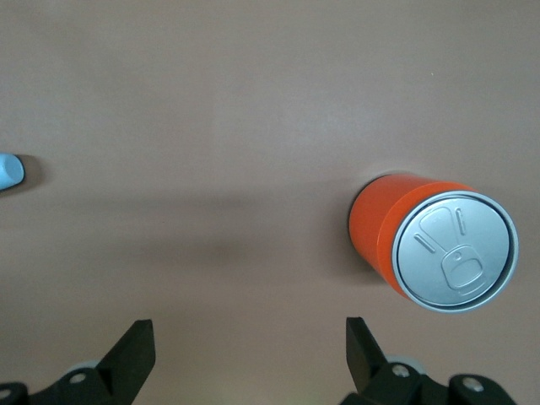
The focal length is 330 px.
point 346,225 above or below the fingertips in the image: above
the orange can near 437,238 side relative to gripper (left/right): right
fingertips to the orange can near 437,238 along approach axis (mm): 253
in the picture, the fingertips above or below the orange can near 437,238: below
